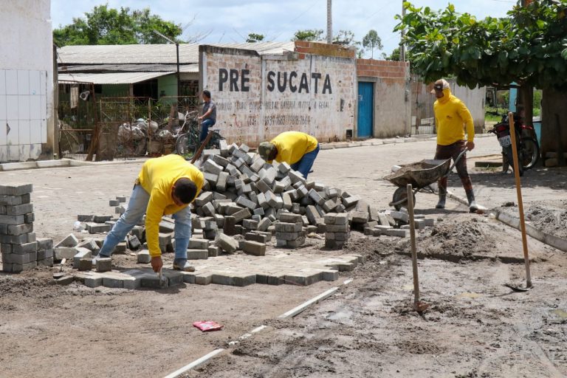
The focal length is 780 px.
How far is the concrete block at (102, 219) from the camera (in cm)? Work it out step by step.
Endpoints: (93, 217), (112, 217)
True size ≈ 24.4 cm
Size in the image = 112 - 93 = 19 px
Distance from the camera = focal length · true size / size in the image = 780 · 24.4 / 19 = 1001.7 cm
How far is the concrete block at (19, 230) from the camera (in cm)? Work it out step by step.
Endpoints: (7, 230), (33, 228)
True size ≈ 24.3 cm
Size in the image = √((33 - 7)² + (230 - 228)²) = 26 px
Distance from the camera = focal length · true size / size in the image = 780 · 24.3 / 26 = 729.0 cm
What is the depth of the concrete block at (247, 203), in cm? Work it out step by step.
Endpoints: (237, 198), (255, 208)
True size ≈ 26.2 cm
Size in the image = √((255 - 237)² + (208 - 198)²) = 21 px
Distance from the camera = focal length · true size / size in the image = 780 · 26.2 / 21 = 973.1 cm
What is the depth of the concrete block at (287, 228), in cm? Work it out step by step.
Endpoints: (274, 227), (302, 228)
True size ≈ 31.9 cm
Size in the image = √((302 - 274)² + (228 - 227)²) = 28 px
Distance from the camera = focal length · true size / size in the image = 780 · 31.9 / 28 = 888.6 cm
